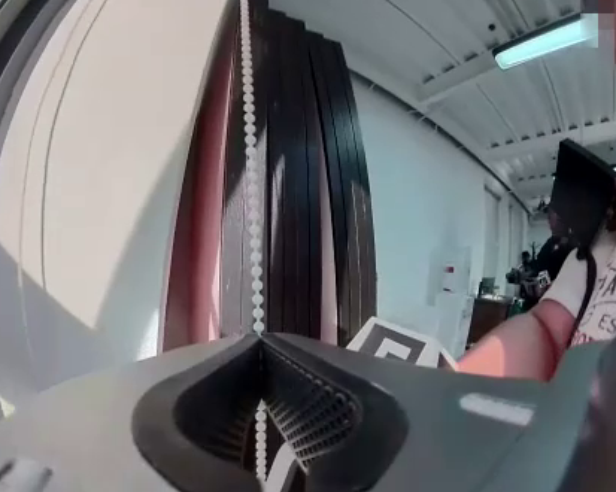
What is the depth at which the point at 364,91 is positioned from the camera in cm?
187.4

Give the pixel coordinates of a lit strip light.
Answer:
(542, 42)

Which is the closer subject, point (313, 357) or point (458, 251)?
point (313, 357)

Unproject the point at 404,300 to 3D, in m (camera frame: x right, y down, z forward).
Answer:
(0.867, 0.483, 2.003)

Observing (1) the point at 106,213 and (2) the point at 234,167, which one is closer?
(1) the point at 106,213

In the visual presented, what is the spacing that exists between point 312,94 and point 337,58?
19.4 centimetres

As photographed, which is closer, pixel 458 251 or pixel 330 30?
pixel 330 30

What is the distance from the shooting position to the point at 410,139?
217.6cm

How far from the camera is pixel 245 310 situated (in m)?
0.311

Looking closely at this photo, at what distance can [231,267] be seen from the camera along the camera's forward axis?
11.76 inches

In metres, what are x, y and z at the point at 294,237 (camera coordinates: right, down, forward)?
(-0.028, -0.017, 0.480)

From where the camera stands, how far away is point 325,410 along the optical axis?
72mm

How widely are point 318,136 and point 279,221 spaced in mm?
231

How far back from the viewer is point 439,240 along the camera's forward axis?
233.7 cm

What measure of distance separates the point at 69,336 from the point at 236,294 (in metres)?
0.219

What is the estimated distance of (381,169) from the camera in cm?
192.1

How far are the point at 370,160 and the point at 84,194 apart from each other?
1.987m

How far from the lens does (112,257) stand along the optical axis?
0.591ft
